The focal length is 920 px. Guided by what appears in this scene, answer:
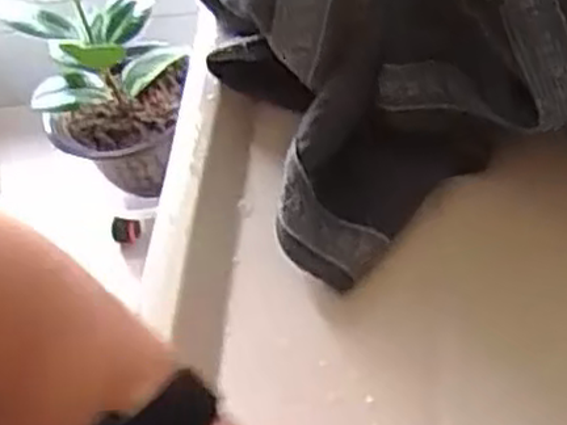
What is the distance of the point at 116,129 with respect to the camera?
1564 millimetres

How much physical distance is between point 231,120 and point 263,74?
0.138ft

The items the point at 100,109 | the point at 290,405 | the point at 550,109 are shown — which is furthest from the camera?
the point at 100,109

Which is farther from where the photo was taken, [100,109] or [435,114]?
[100,109]

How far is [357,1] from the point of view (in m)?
0.45

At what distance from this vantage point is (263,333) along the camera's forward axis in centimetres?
48.1

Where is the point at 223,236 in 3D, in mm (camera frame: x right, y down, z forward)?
(-37, 15, 610)

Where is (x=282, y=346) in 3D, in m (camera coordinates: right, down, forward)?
(0.001, 0.067, 0.474)

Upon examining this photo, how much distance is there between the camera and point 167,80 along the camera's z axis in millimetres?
1606

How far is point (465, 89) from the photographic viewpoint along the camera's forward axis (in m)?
0.47

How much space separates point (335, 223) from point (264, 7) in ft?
0.38

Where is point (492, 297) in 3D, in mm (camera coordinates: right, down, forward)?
(109, 44, 471)

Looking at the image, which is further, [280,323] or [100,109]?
[100,109]

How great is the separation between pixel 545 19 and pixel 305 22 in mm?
126

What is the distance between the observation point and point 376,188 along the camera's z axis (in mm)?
483

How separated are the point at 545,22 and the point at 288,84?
0.19m

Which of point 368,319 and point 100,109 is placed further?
point 100,109

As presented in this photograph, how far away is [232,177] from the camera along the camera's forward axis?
599 millimetres

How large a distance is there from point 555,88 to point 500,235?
0.11 meters

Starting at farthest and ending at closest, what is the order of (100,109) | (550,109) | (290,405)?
(100,109), (290,405), (550,109)

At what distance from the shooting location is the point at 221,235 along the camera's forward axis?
612mm

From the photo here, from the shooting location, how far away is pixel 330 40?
1.509ft

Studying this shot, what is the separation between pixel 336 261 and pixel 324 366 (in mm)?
53
